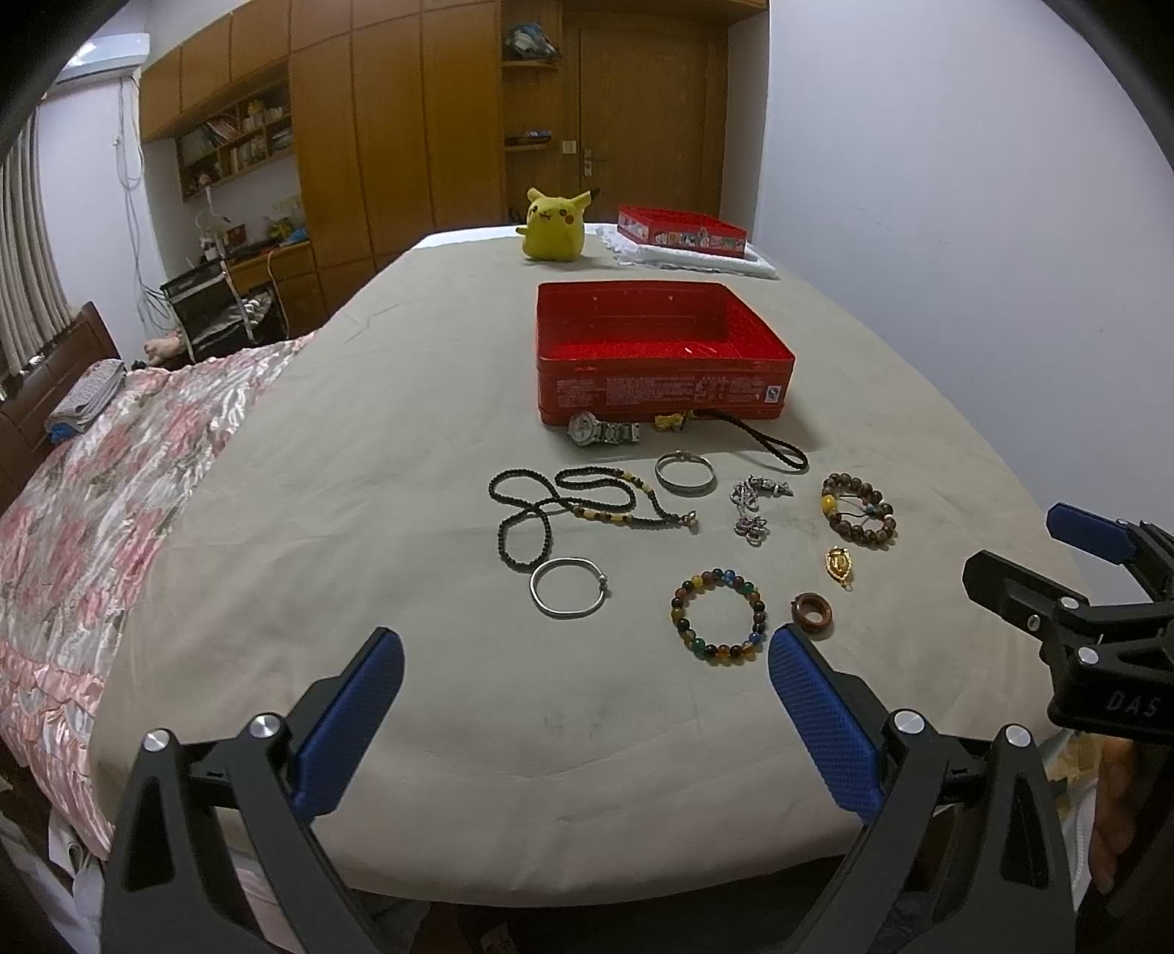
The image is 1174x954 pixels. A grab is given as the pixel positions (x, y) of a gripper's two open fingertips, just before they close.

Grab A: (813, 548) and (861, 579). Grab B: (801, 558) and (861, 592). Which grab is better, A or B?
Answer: A

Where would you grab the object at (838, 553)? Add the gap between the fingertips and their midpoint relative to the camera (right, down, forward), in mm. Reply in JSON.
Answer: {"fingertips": [[816, 567], [861, 564]], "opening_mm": 42, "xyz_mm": [186, 49, 291]}

